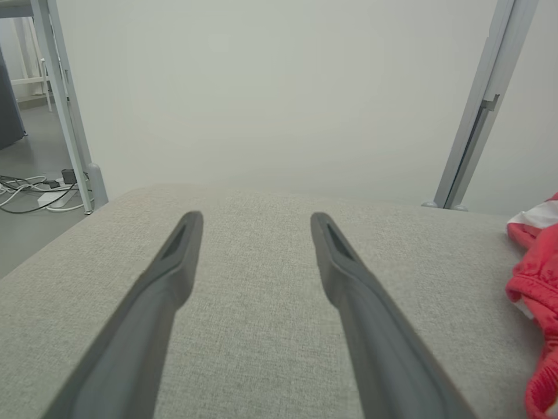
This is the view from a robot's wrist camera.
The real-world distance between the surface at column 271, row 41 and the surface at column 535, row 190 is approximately 703 millimetres.
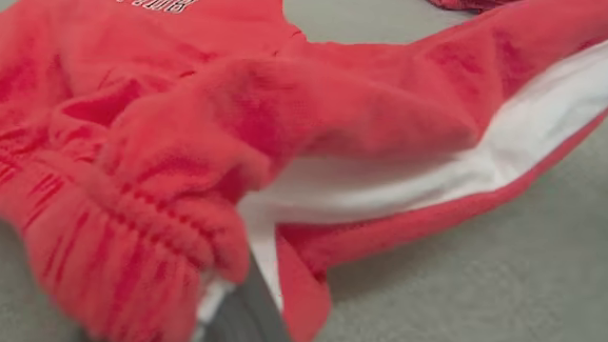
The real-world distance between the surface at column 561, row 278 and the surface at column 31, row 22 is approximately 234 millimetres.
